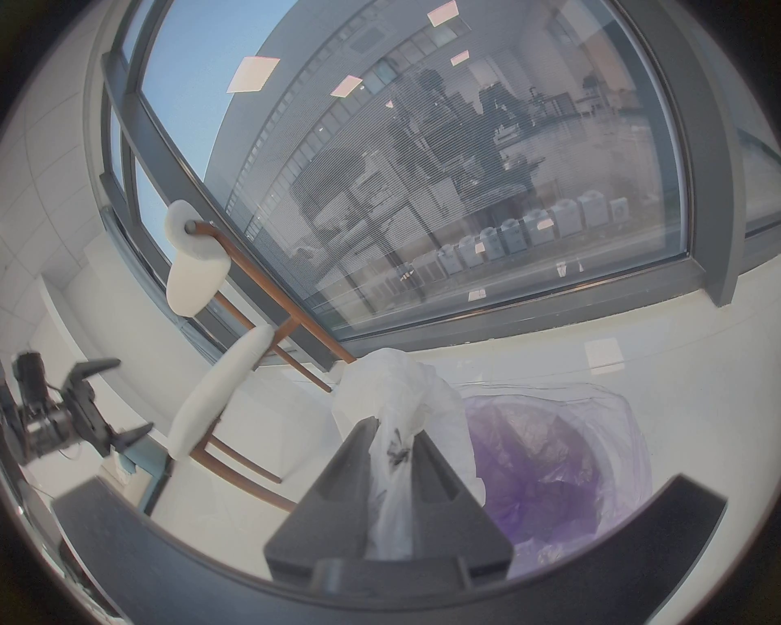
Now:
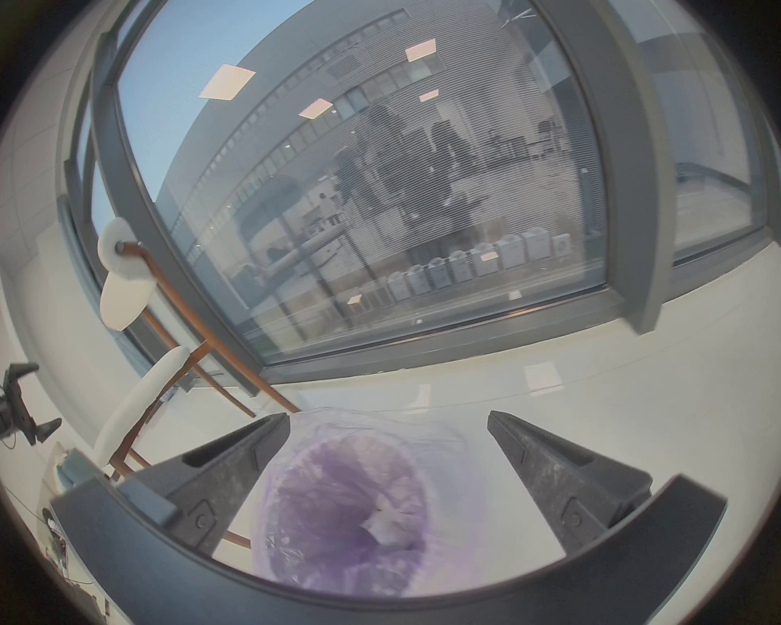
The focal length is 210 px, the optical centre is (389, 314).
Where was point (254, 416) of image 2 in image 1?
[331, 392]
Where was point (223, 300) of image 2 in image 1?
[294, 277]
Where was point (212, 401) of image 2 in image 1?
[281, 377]
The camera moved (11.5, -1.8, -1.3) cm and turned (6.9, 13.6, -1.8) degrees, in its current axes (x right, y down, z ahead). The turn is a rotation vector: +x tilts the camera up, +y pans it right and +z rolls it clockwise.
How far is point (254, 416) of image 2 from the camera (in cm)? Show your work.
In image 1: (331, 392)
Lens distortion: too large to triangulate
Depth by eye ≈ 77.6 cm
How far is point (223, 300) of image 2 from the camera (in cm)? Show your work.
In image 1: (294, 277)
Lens distortion: too large to triangulate
Depth by eye ≈ 77.3 cm
